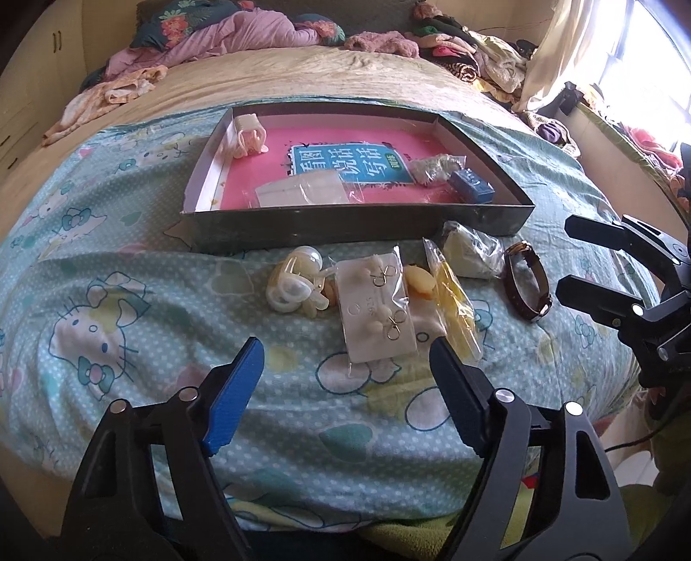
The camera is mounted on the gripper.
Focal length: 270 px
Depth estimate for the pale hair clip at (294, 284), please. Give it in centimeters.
14 centimeters
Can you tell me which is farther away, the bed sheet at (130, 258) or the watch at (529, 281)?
the watch
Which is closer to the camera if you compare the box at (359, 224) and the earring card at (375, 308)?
the earring card
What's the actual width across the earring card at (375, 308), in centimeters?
4 centimeters
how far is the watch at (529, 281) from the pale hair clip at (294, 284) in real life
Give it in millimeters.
216 millimeters
